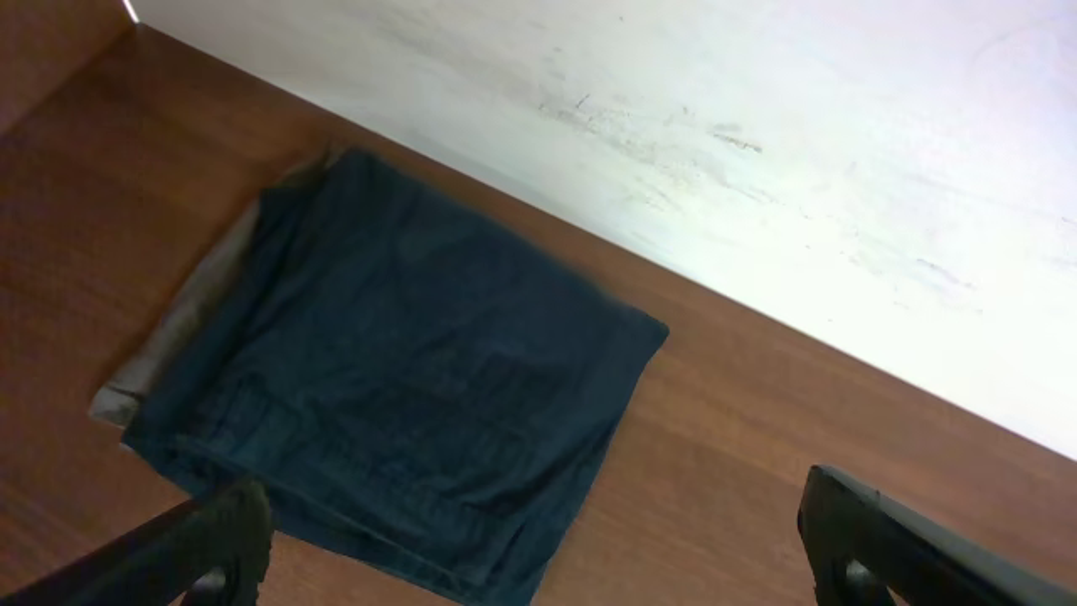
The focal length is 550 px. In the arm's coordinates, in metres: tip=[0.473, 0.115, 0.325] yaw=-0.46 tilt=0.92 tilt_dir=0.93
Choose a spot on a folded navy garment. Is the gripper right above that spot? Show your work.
Folded navy garment: pixel (423, 404)
Spot straight below the gripper: (436, 544)
Error right in the image ≈ -0.017 m
Error up in the image ≈ 0.089 m
Image right, in the arm's axes = (cos(yaw), sin(yaw)) = (cos(-0.46), sin(-0.46)) = (0.896, -0.444)
Image up, in the arm's axes = (-sin(yaw), cos(yaw)) = (0.444, 0.896)
Move = error right · image right + error up · image up = -0.017 · (0.896, -0.444) + 0.089 · (0.444, 0.896) = (0.024, 0.087) m
New position = tip + move = (0.473, 0.115) + (0.024, 0.087) = (0.497, 0.202) m
Distance to move = √(0.024² + 0.087²) = 0.090 m
Lined up (within 0.02 m)? 0.090 ≥ 0.02, so no
